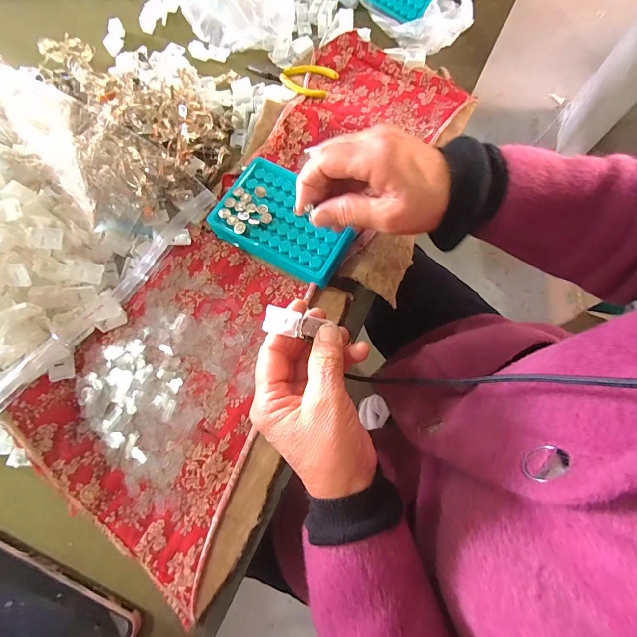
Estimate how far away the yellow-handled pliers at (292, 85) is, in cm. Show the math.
Edge pixels: (247, 68), (339, 77)
True size across the line of sight ≈ 12.3 cm
Size in the image = √((339 - 247)² + (77 - 68)²) = 92 px
Focal length ≈ 350 px
Depth = focal length · true size / size in the image = 350 · 12.3 / 92 = 46.8 cm
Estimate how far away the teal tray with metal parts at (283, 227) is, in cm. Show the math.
Edge pixels: (227, 190), (347, 253)
True size across the line of sight ≈ 14.0 cm
Size in the image = √((347 - 227)² + (253 - 190)²) = 136 px
Depth = focal length · true size / size in the image = 350 · 14.0 / 136 = 36.0 cm
